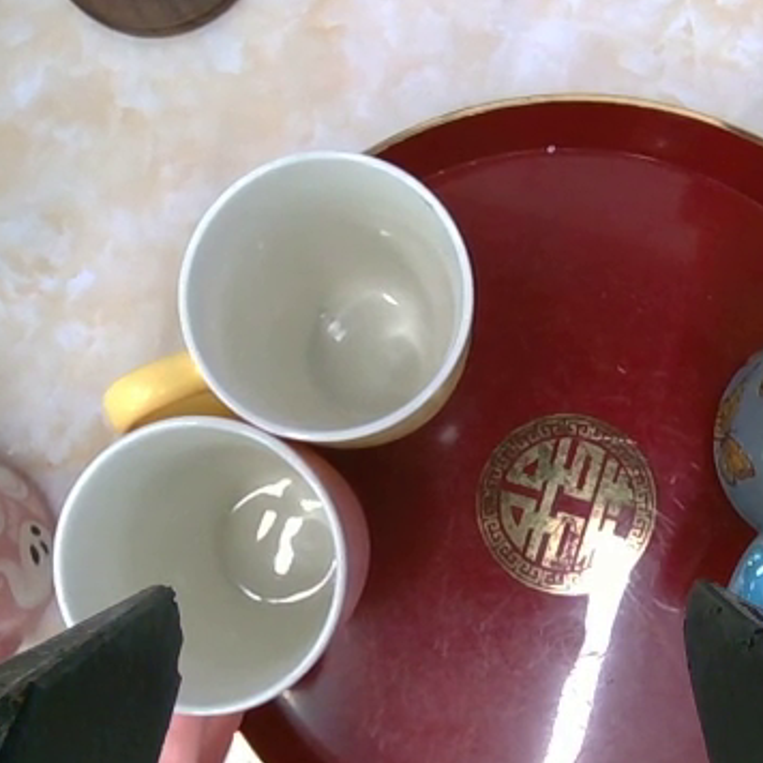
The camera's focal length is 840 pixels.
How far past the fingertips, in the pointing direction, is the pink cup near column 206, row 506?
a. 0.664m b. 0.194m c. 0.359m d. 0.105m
d. 0.105m
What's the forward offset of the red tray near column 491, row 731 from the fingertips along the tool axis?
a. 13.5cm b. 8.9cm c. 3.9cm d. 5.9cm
d. 5.9cm
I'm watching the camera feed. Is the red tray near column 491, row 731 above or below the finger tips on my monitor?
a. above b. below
b. below
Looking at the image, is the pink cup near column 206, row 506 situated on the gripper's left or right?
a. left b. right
a. left
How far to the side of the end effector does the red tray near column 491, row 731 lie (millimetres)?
right 18mm
